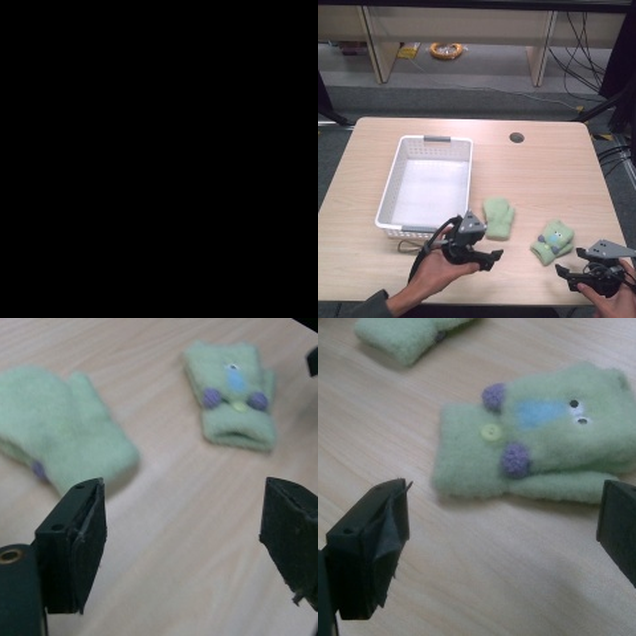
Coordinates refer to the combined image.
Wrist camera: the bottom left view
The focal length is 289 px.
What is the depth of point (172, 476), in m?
0.21
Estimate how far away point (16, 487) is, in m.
0.18
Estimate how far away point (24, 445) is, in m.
0.18
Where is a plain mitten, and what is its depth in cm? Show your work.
Position in the image: (50, 437)
Edge pixels: (11, 457), (98, 397)
Span in pixels = √((98 - 11)² + (457 - 397)²) = 106 px
True span ≈ 7.7 cm
Distance from the camera = focal length · true span / span in pixels = 289 · 7.7 / 106 = 21.0 cm
